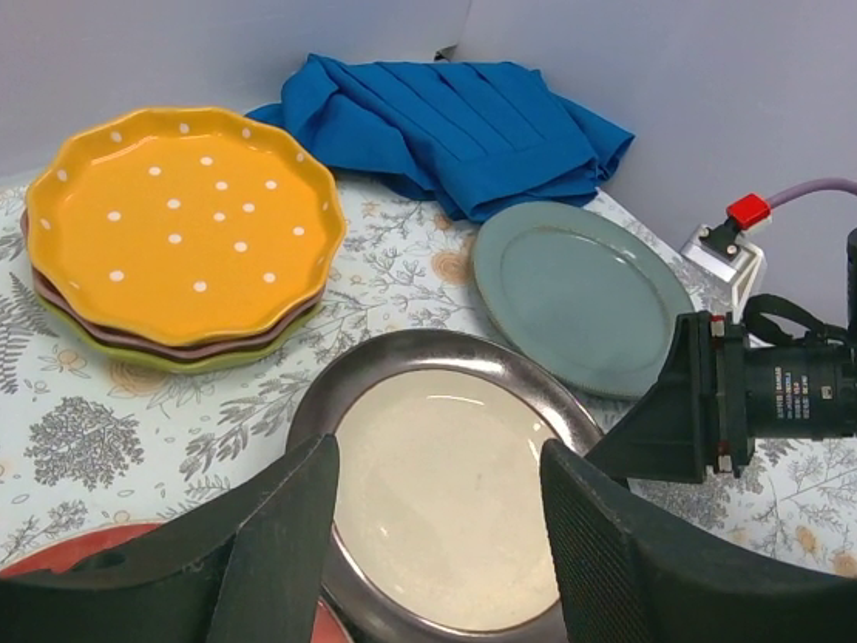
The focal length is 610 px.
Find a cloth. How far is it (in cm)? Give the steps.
Position in the image: (474, 138)
Opposite edges: (304, 65), (595, 187)
Size in pixels = √((595 − 304)² + (187 − 65)²) = 316 px
Real size ≈ 30.3 cm
Depth = focal length × real size ÷ size in pixels = 610 × 30.3 ÷ 316 = 58.5 cm
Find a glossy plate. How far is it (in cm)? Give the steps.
Position in the image: (190, 224)
Opposite edges: (34, 227), (345, 227)
Size in pixels = 345 − 34 = 311 px
Real size ≈ 19.0 cm
Depth = focal length × real size ÷ size in pixels = 610 × 19.0 ÷ 311 = 37.3 cm
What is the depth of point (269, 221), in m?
0.42
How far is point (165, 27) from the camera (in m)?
0.47
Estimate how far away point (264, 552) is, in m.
0.09
